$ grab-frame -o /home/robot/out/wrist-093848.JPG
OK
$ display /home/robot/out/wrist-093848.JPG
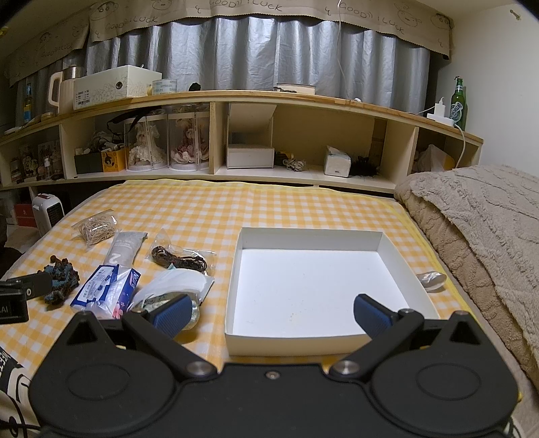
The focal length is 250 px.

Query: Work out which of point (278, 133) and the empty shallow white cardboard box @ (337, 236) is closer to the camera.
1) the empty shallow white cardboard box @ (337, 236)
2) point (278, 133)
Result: 1
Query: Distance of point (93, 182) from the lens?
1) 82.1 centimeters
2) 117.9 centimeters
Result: 1
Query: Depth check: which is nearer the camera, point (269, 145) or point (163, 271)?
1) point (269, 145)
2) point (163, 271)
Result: 2
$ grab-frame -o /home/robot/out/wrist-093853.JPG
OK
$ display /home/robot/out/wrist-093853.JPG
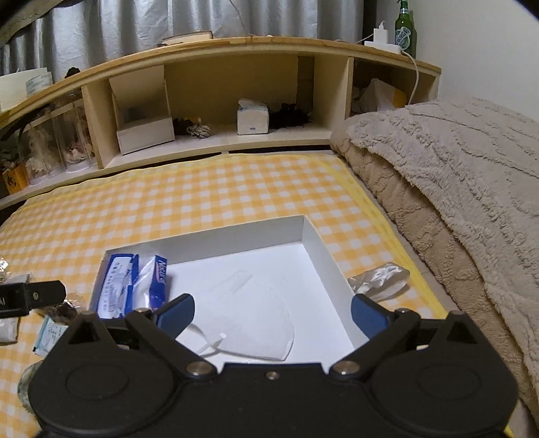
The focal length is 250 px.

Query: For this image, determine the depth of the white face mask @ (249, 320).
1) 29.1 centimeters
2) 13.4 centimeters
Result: 1
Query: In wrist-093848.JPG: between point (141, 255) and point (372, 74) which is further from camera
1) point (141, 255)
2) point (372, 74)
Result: 2
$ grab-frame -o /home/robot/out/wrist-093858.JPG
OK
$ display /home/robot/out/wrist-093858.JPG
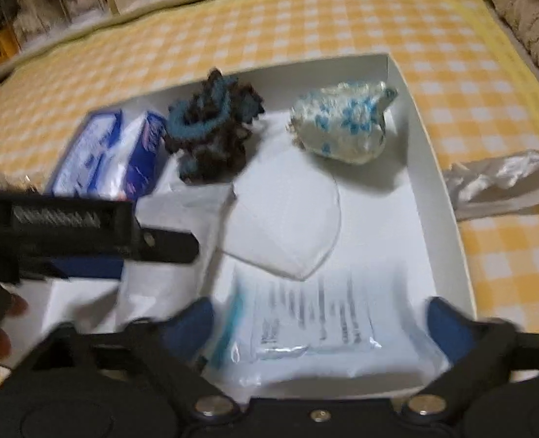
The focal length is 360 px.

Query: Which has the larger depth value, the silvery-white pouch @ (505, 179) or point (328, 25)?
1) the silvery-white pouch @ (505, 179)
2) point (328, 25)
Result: 2
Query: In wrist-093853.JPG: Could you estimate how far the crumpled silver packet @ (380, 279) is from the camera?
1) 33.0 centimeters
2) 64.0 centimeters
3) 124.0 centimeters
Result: 1
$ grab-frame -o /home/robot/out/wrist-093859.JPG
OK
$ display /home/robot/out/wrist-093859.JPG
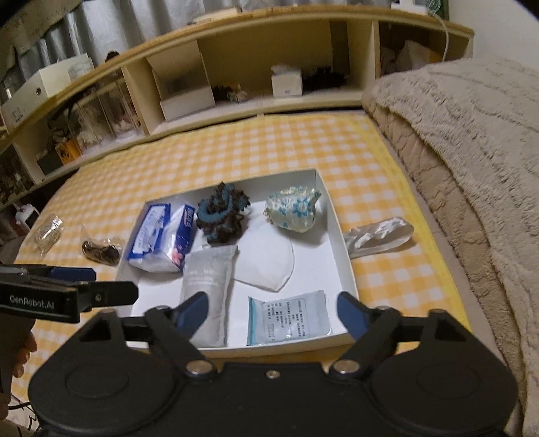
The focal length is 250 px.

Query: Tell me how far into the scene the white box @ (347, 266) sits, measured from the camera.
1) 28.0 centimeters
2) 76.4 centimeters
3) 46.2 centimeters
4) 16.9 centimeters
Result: 1
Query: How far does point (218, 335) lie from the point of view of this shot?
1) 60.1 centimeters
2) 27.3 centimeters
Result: 2
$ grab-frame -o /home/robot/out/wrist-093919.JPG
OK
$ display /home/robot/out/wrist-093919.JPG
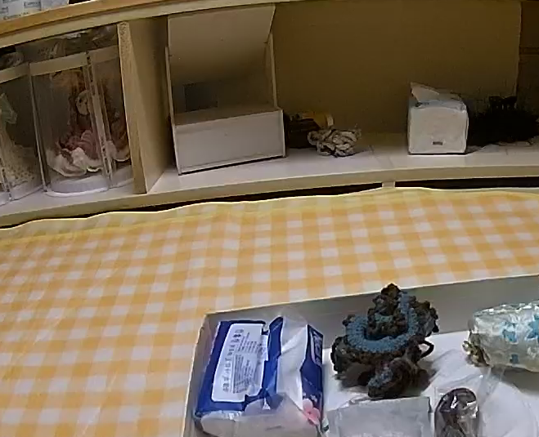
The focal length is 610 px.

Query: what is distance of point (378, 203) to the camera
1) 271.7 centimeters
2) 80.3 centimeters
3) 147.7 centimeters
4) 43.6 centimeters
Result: 2
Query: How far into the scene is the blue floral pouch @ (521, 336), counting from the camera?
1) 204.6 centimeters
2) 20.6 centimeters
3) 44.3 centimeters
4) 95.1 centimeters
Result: 3
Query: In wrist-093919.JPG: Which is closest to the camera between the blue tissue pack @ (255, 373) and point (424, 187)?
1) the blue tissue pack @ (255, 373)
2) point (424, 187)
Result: 1
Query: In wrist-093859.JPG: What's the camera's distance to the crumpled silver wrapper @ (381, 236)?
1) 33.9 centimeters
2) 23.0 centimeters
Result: 1
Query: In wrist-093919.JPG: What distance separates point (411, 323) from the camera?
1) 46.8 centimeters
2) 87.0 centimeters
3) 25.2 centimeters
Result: 1
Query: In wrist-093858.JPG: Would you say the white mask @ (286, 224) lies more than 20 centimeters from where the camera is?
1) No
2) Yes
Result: 2
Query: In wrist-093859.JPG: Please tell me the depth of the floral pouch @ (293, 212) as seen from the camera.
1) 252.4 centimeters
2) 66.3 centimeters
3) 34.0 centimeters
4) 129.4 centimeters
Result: 3
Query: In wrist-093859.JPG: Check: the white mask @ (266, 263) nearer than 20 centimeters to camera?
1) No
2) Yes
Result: 1
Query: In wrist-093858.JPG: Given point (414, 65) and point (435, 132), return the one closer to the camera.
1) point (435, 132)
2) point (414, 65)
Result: 1
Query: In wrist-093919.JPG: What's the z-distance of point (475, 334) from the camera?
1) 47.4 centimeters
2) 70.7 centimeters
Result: 1
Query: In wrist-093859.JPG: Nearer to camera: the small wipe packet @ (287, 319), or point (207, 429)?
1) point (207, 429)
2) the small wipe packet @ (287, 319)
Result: 1
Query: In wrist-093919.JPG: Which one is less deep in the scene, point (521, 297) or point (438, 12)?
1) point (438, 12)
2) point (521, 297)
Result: 2
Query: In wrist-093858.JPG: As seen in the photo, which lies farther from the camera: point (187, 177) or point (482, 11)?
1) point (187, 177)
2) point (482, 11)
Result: 2
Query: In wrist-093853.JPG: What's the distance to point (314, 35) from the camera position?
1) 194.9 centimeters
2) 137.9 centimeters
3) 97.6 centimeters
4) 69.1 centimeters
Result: 4
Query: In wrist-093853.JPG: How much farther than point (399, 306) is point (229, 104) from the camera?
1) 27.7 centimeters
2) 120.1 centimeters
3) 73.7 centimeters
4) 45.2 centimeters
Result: 4
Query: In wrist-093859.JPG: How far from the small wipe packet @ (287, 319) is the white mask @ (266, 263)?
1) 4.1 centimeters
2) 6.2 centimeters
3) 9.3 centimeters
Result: 3
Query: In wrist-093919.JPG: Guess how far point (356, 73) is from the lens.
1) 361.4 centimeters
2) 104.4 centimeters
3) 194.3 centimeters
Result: 2
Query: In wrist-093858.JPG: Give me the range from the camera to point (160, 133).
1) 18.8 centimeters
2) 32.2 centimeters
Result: 2
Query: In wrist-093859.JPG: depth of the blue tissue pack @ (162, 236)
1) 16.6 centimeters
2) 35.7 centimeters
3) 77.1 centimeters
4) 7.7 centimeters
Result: 2
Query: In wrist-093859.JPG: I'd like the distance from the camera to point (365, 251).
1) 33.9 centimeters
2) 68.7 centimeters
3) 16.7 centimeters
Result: 1
